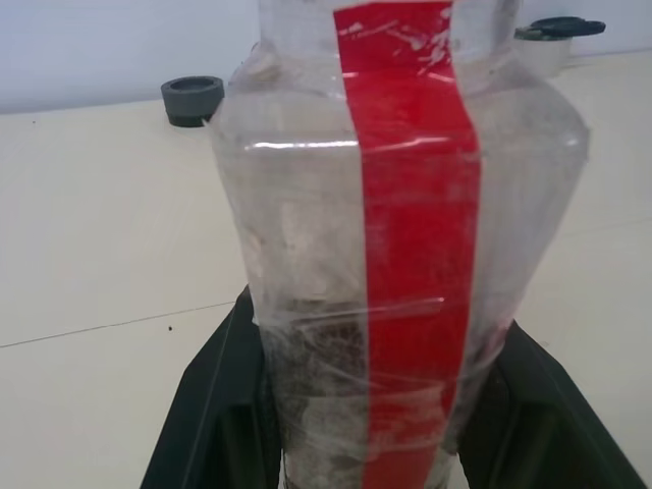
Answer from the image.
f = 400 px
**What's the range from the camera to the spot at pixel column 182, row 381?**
6.1 cm.

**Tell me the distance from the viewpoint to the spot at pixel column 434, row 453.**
6.7 cm.

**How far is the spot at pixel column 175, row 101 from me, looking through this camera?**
41.5 cm.

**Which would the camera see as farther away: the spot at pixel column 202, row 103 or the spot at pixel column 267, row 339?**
The spot at pixel column 202, row 103.

